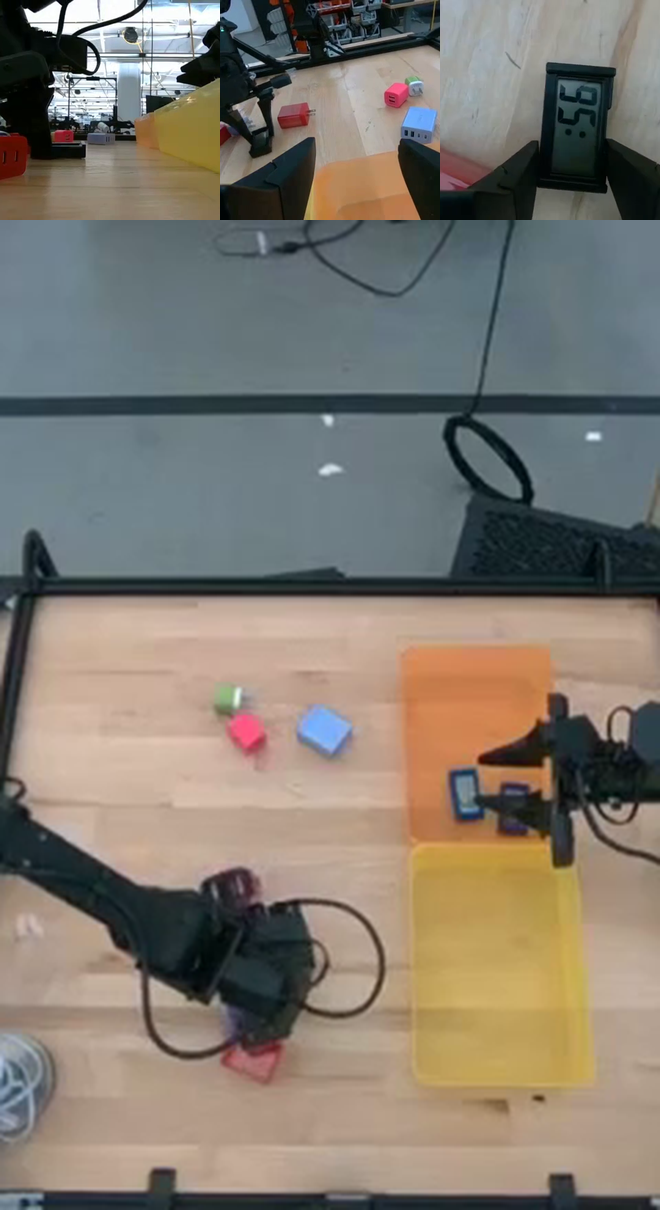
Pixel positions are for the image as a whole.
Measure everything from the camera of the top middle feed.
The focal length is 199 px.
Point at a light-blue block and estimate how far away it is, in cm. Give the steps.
Position in the image: (418, 122)
Opposite edges: (404, 120), (434, 128)
Size in pixels = sqrt((434 - 404)^2 + (128 - 120)^2) = 31 px
Actual size ≈ 4.5 cm
Distance from the camera = focal length * actual size / size in pixels = 199 * 4.5 / 31 = 28.9 cm
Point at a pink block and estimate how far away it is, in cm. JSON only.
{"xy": [396, 94], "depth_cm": 36.9}
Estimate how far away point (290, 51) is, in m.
2.710
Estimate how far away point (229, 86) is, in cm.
28.9
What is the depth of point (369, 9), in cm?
198.6
